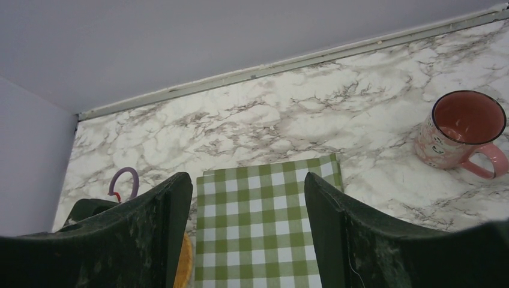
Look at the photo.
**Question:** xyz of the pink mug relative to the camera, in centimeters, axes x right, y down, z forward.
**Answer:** (33.7, -3.0, 42.2)

